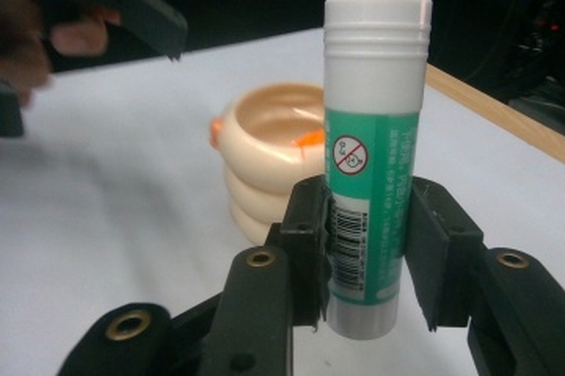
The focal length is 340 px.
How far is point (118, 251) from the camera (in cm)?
25.2
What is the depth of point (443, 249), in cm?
7.3
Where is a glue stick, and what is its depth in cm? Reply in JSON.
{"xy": [377, 28], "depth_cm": 7.3}
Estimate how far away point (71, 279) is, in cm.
23.4
